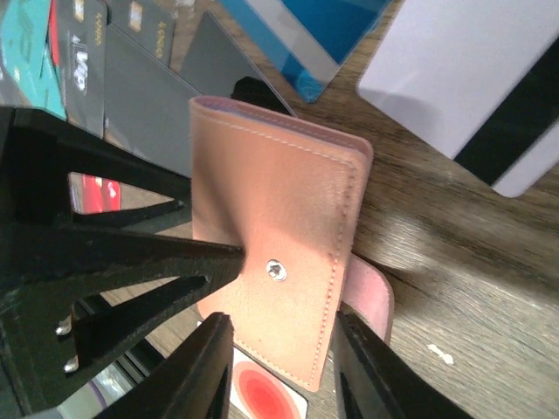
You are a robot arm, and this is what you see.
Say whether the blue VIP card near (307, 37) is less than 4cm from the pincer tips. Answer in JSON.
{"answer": false}

